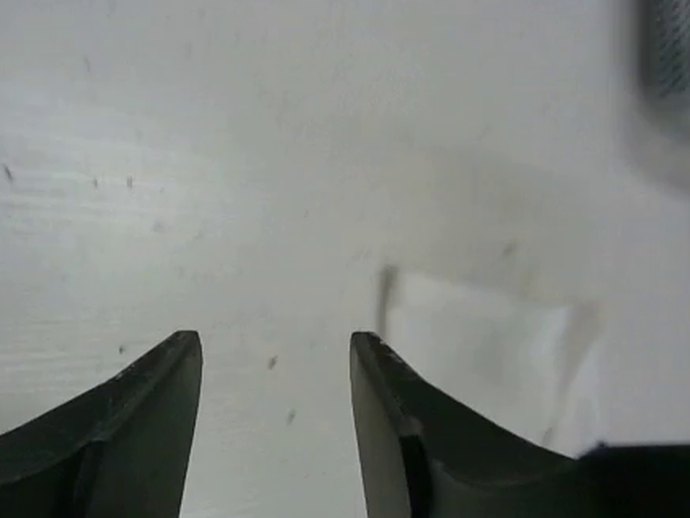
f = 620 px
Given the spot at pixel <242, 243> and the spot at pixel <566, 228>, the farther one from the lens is the spot at pixel <566, 228>.
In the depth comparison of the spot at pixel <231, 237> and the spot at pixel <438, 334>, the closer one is the spot at pixel <231, 237>.
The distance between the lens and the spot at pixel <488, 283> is 39.7 centimeters.
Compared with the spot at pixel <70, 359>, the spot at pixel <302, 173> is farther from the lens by 8.1 centimeters.
